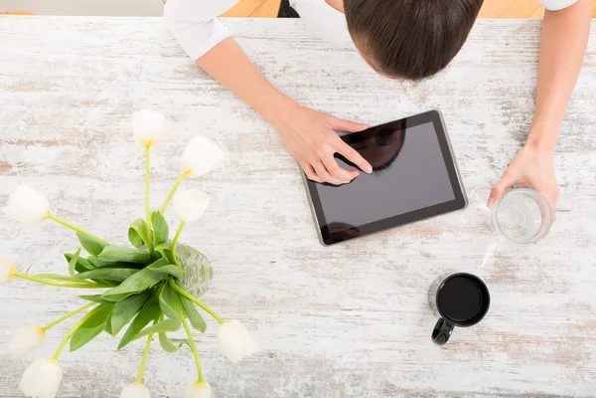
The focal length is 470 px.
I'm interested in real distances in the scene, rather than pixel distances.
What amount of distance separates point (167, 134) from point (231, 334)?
1.51ft

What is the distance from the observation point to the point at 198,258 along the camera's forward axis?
74cm

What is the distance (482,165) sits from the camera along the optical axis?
0.86 meters

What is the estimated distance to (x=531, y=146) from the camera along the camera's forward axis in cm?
84

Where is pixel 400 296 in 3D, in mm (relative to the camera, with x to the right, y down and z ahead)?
(183, 172, 833)

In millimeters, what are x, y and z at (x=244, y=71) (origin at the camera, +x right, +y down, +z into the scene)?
(-96, -231, 848)

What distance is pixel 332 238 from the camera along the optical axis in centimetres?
83

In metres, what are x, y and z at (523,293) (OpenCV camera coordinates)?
(0.40, 0.17, 0.83)

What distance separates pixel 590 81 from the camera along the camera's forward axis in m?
0.88

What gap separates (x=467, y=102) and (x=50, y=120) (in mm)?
779

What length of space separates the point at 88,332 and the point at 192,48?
1.69ft

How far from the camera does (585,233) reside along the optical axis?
84 centimetres

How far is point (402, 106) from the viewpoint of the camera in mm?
873

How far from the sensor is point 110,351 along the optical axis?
0.82m

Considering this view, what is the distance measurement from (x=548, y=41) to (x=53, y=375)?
937 millimetres

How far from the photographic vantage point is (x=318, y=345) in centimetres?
83

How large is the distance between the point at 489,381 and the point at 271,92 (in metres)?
0.64

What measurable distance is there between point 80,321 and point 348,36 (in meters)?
0.66
